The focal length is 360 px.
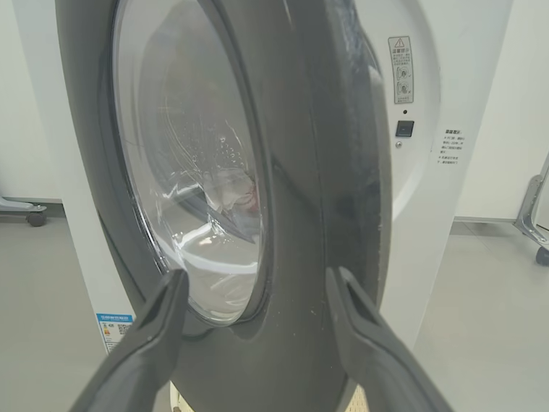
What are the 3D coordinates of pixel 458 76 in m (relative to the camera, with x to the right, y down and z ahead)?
(0.209, -0.147, 0.421)

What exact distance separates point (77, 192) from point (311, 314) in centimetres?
45.5

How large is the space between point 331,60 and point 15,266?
1.122 meters

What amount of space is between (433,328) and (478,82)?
55.1cm

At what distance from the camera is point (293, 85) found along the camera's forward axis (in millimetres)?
104

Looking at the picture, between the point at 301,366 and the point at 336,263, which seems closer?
the point at 336,263

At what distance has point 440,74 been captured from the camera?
42.0 centimetres

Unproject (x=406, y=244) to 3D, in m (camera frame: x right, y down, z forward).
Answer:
(0.186, 0.056, 0.518)

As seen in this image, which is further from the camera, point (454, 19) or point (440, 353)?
point (440, 353)

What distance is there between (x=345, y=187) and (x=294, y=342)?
0.075m

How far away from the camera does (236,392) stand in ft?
0.668

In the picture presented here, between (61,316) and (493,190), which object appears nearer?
(61,316)

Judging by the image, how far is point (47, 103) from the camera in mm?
431

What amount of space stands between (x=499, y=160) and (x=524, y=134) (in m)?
0.091

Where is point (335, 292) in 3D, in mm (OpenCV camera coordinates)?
(16, 24, 98)

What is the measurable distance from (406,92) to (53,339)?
2.547 feet

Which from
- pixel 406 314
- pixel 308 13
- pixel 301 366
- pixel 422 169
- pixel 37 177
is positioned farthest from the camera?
pixel 37 177

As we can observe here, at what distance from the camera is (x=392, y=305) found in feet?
1.856

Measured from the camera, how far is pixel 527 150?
105.1 cm

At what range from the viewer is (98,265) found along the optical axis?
0.529 metres

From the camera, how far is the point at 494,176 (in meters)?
1.094

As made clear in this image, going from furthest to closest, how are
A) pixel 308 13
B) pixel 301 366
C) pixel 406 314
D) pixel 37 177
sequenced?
pixel 37 177 > pixel 406 314 > pixel 301 366 > pixel 308 13

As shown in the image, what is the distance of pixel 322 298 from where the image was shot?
12.6 centimetres
